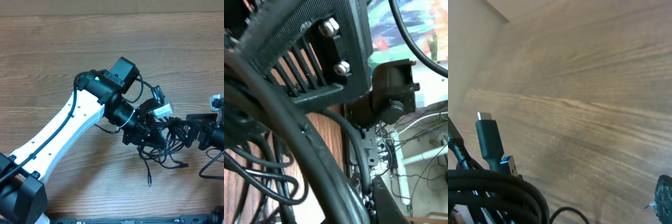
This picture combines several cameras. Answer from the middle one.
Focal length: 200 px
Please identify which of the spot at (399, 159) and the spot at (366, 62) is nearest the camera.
The spot at (366, 62).
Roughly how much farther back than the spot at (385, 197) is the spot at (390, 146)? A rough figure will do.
1.59 m.
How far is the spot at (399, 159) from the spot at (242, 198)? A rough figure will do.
1.59 m.
